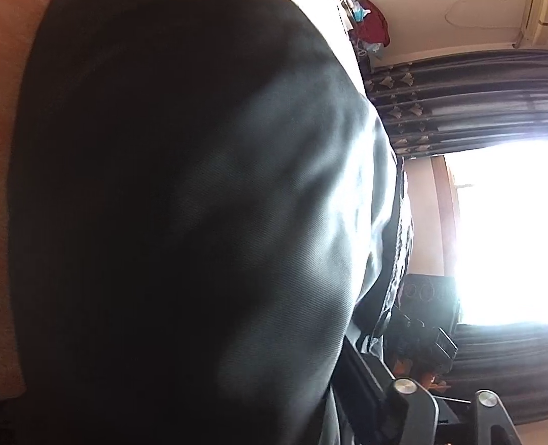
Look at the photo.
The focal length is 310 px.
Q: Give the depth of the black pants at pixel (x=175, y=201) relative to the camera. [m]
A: Somewhere near 0.06 m.
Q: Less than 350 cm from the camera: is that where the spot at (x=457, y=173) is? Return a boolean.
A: True
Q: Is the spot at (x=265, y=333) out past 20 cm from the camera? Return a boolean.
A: False
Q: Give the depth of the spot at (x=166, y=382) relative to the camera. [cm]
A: Roughly 6 cm from the viewpoint.
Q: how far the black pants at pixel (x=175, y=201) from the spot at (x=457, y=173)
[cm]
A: I'd say 278 cm.
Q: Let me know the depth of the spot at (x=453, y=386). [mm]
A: 1956 mm from the camera.
